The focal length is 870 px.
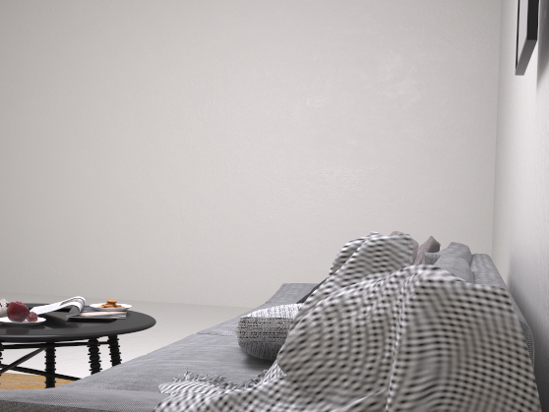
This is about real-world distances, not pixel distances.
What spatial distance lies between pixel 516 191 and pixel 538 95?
120cm

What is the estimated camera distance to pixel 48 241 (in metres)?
8.42

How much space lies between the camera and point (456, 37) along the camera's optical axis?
761 centimetres

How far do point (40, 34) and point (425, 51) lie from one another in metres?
3.70

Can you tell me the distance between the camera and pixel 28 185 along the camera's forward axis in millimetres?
8483

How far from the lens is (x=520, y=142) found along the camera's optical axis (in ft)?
11.8

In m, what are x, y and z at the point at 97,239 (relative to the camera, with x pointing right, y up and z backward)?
(-1.67, -0.32, -8.31)

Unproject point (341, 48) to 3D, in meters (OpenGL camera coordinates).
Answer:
(0.61, 1.42, -7.83)

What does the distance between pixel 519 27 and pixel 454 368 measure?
5.03 ft

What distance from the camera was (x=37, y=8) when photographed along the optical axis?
849 centimetres

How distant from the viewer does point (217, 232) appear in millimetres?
8057

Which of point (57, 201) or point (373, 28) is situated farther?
point (57, 201)

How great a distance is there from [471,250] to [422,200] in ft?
2.00

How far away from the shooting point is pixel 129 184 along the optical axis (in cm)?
825

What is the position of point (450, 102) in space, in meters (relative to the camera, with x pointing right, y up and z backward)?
(1.54, 0.91, -7.61)

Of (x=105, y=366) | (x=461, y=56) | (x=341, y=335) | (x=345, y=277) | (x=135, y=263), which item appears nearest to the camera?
(x=341, y=335)

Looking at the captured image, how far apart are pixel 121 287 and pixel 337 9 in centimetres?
327

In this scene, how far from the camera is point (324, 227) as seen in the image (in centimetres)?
784

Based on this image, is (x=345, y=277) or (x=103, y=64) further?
(x=103, y=64)

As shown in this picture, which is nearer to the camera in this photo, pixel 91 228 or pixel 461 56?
pixel 461 56

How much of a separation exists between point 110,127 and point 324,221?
224 centimetres

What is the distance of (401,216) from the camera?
769cm

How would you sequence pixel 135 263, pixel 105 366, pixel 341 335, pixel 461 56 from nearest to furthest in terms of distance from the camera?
pixel 341 335, pixel 105 366, pixel 461 56, pixel 135 263
